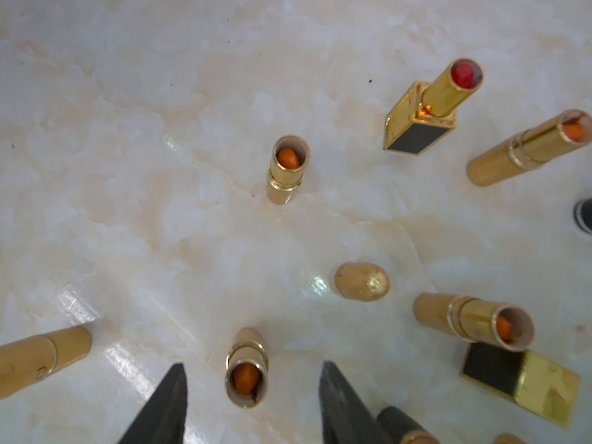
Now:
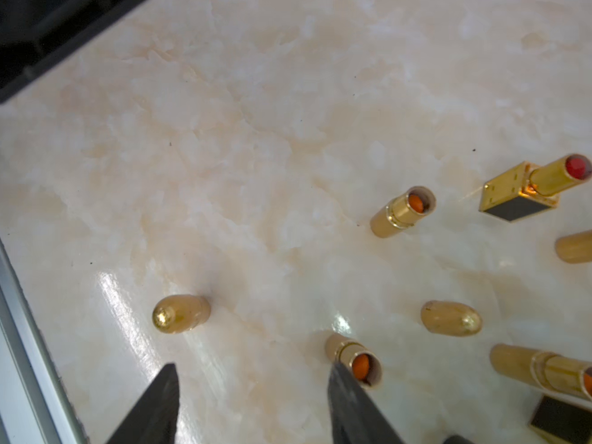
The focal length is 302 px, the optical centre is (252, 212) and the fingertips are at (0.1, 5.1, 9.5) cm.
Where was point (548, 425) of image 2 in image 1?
[479, 372]
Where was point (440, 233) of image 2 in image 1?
[345, 185]
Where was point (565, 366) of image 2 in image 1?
[480, 311]
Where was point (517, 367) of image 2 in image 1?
[437, 319]
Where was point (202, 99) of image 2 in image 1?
[46, 81]
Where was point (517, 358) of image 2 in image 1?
[436, 309]
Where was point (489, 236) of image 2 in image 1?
[398, 176]
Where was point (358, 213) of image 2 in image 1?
[251, 181]
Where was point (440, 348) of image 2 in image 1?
[360, 314]
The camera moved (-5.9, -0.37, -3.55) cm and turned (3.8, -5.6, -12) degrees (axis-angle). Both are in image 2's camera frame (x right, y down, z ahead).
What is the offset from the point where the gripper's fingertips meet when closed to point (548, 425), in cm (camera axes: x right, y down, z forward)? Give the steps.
In image 1: (479, 372)
Lens distortion: small
Without the rotation = (479, 372) rotated by (-3.8, 5.6, 12) degrees = (494, 467)
Shift in x = 494 - 548 = -54 px
Pixels from centre = 494 - 252 = 242 px
Depth = (focal length * move right - pixels from centre * move ahead) / shift = (302 * (-5.9) - 242 * (-3.55)) / (-54) = (-1781.8 - (-859.1)) / (-54) = -922.7 / (-54) = 17.1 cm
Right of the camera: about 16.8 cm
Down from the camera: about 11.3 cm
Offset = (right, down, depth) - fingertips = (16.8, 11.3, 17.1) - (0.1, 5.1, 9.5) = (16.7, 6.2, 7.6) cm
Would the fingertips close on that exact spot? no
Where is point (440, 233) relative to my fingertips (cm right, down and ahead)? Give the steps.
In image 1: (345, 185)
Lens distortion: small
Without the rotation = (345, 185) rotated by (-3.8, 5.6, 12) degrees = (380, 228)
Shift in x = 380 - 440 = -60 px
Pixels from centre = 380 - 252 = 128 px
Depth = (focal length * move right - pixels from centre * move ahead) / shift = (302 * (-5.9) - 128 * (-3.55)) / (-60) = (-1781.8 - (-454.4)) / (-60) = -1327.4 / (-60) = 22.1 cm
Right of the camera = (x - centre x) * depth / focal length = (440 - 252) * 22.1 / 302 = 13.8 cm
Down from the camera = (y - centre y) * depth / focal length = (233 - 212) * 22.1 / 302 = 1.5 cm
Offset = (right, down, depth) - fingertips = (13.8, 1.5, 22.1) - (0.1, 5.1, 9.5) = (13.7, -3.6, 12.6) cm
Would the fingertips close on that exact spot? no
